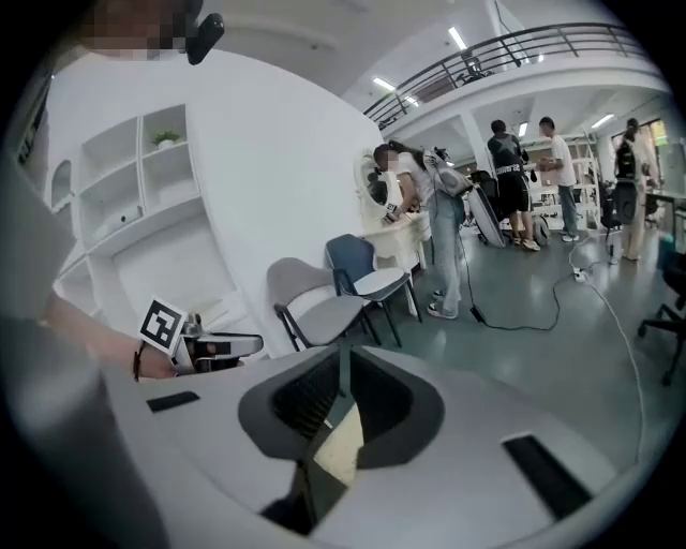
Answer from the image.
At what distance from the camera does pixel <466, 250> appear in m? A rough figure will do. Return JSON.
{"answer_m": 2.2}
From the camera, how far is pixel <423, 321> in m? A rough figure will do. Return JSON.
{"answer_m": 1.3}
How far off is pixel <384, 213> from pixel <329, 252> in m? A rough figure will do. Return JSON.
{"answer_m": 0.6}
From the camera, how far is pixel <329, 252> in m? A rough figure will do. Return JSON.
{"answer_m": 1.3}
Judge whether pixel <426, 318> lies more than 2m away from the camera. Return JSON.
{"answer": false}
